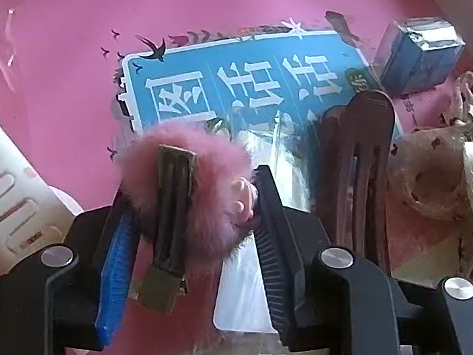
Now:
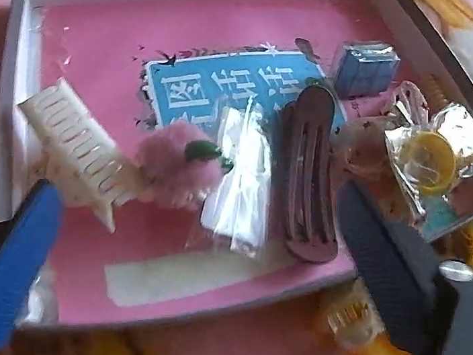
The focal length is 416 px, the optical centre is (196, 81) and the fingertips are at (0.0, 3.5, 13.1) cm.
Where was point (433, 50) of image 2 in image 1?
out of view
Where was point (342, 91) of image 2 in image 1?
[394, 88]
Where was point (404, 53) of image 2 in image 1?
[459, 31]
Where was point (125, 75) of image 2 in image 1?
[94, 78]
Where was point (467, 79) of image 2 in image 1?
out of view
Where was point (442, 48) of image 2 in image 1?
out of view
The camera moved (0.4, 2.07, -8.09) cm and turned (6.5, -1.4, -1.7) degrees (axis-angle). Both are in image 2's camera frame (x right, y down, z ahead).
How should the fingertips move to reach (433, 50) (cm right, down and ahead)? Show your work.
In image 1: out of view, so can't triangulate
Estimated depth ≈ 29.0 cm
Right of the camera ≈ 18.8 cm
Down from the camera ≈ -2.5 cm
Offset = (right, down, depth) - fingertips = (18.8, -2.5, 29.0) - (0.0, 3.5, 13.1) = (18.8, -6.0, 15.9) cm
If I closed now, would that point be between the fingertips? no
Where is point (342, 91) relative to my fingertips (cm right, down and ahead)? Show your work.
In image 1: (394, 88)
Lens distortion: too large to triangulate
Estimated depth ≈ 26.6 cm
Right of the camera ≈ 9.8 cm
Down from the camera ≈ 0.7 cm
Offset = (right, down, depth) - fingertips = (9.8, 0.7, 26.6) - (0.0, 3.5, 13.1) = (9.8, -2.8, 13.5) cm
If I closed now, would that point be between the fingertips? no
